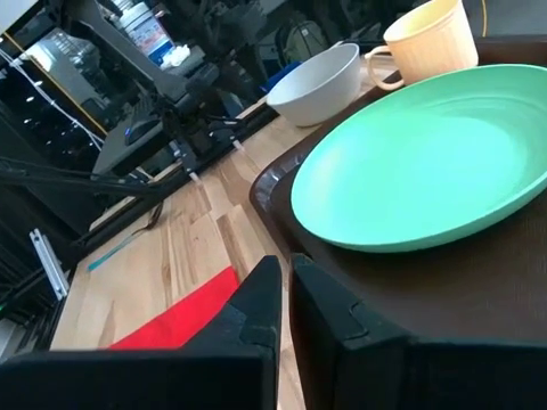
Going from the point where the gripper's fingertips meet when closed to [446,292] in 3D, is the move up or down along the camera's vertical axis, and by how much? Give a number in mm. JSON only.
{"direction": "down", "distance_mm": 43}

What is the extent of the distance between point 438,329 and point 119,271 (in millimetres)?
508

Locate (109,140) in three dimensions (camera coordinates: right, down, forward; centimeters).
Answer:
(-60.6, -23.9, 132.9)

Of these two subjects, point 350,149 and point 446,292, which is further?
point 350,149

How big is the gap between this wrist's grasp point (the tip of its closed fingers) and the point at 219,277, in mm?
329

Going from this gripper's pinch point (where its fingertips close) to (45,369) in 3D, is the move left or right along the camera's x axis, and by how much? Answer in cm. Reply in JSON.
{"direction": "left", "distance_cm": 2.4}

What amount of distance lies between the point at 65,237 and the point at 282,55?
9.939 ft

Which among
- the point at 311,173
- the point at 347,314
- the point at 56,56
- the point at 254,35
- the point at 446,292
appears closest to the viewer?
the point at 347,314

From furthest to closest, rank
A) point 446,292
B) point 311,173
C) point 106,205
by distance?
point 106,205 > point 311,173 > point 446,292

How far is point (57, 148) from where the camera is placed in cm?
327.5

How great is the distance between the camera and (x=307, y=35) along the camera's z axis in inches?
123.79

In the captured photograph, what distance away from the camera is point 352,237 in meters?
0.344

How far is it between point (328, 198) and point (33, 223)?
614 millimetres

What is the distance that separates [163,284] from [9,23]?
347.1cm

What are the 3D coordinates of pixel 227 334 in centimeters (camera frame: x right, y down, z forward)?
(-0.8, 2.2, 6.1)

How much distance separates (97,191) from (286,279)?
0.514m

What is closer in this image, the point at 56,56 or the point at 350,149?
the point at 350,149

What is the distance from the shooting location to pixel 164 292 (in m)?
0.480

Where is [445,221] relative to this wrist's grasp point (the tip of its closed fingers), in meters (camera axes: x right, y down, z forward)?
(0.136, -0.005, 0.200)

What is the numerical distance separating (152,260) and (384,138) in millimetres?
382

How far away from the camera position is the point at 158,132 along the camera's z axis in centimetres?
103.3

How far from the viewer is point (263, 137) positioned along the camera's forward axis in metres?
0.704

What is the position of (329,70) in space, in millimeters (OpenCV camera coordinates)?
(99, -241, 670)

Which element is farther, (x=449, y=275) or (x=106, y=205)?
(x=106, y=205)

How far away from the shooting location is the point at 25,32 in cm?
291.3

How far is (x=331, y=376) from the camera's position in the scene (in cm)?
6.4

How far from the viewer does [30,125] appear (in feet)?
10.340
